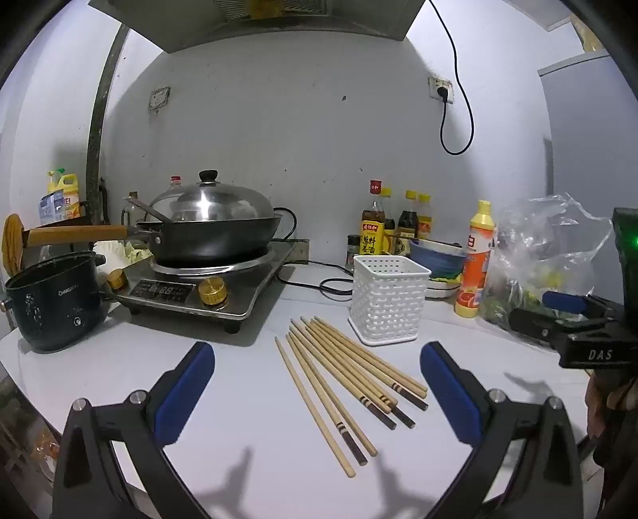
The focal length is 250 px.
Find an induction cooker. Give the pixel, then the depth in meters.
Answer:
(191, 288), 0.348 meters

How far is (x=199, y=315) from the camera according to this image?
0.311 m

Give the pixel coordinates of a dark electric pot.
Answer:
(54, 299)

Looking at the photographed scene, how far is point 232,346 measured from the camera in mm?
338

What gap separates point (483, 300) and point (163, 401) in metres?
0.543

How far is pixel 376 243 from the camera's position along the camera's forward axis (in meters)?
0.622

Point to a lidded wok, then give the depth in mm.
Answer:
(211, 223), 356 mm

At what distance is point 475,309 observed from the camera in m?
0.425

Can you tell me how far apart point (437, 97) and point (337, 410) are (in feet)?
2.938

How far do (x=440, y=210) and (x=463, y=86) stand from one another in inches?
19.62

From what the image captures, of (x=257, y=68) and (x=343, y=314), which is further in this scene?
(x=257, y=68)

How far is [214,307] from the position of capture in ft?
1.032

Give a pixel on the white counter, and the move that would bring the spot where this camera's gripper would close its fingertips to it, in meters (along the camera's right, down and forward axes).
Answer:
(247, 399), offset (-0.077, 0.108, 0.112)

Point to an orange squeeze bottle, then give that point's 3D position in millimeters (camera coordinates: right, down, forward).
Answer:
(475,267), at (309, -9, 404)

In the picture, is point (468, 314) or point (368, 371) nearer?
point (368, 371)

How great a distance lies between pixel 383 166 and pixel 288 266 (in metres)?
0.426

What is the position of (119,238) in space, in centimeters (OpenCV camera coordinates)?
(-30.8, -5.3, 29.1)

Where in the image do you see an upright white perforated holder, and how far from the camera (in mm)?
(388,297), 329 mm

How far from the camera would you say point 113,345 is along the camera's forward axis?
0.284 m

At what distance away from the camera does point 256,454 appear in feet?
0.568

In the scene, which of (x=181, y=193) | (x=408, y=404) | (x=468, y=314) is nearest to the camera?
(x=408, y=404)

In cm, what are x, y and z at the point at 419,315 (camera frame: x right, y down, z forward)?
(16.1, 6.7, 35.4)

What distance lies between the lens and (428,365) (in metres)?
0.096
